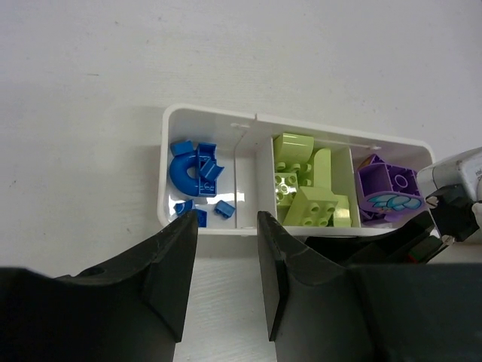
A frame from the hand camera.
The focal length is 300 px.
Is the white three-compartment tray located at x=211, y=112 positioned less than 4.5 cm from the arm's fingertips?
A) Yes
B) No
B
sideways offset the purple block located at x=388, y=188 vs gripper
A) right by 13 cm
B) left by 13 cm
A
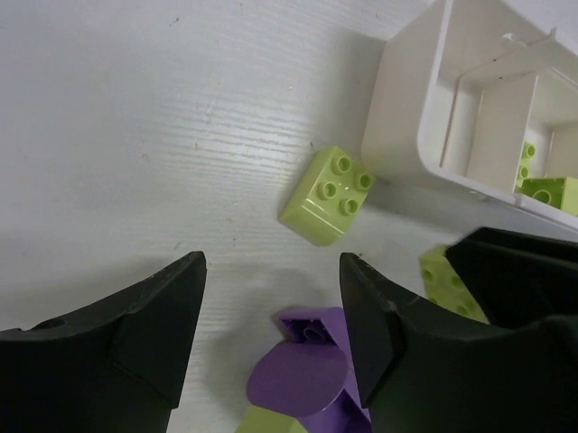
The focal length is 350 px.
Is the purple lego located at x=312, y=370 positioned less than 2.4 cm from the arm's fingertips?
A) Yes
B) No
B
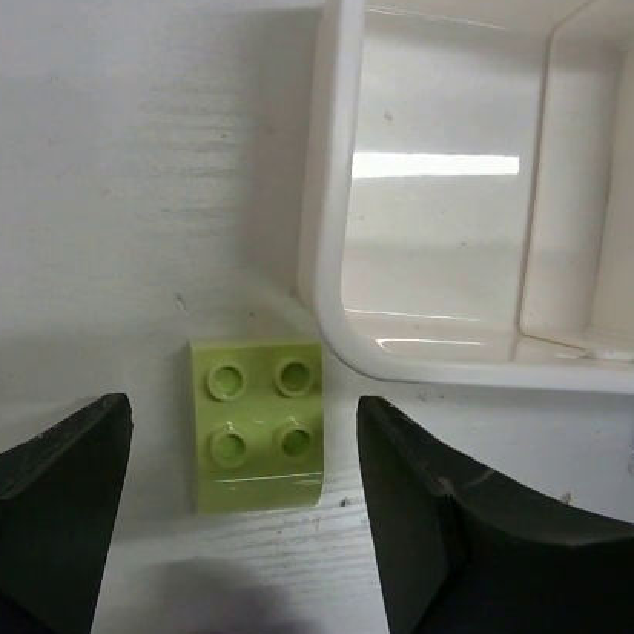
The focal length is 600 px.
Is the white tray located at x=321, y=197 positioned less than 10 cm from the arm's fingertips?
A) No
B) Yes
B
